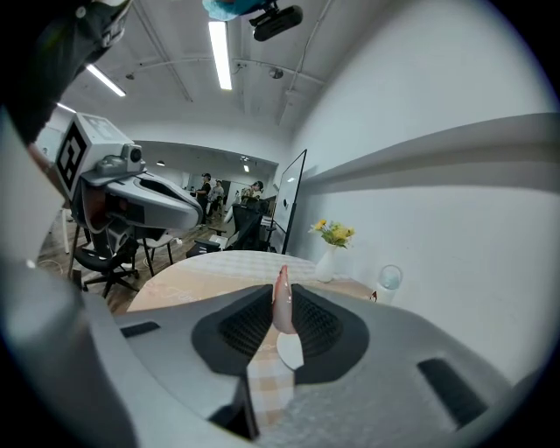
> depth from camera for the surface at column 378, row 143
~0.5 m
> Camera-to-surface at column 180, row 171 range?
~4.4 m
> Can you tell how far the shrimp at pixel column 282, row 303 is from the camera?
~0.1 m
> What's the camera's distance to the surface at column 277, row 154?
~2.9 m
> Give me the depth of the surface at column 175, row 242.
~2.2 m
